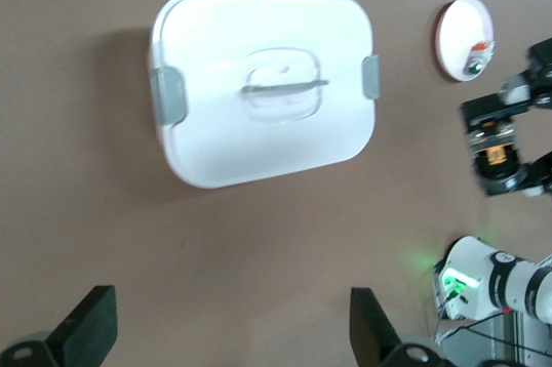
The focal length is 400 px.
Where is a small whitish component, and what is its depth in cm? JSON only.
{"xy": [481, 52], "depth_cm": 91.2}
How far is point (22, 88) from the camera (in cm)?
51.7
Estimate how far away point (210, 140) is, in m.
0.49
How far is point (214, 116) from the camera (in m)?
0.49
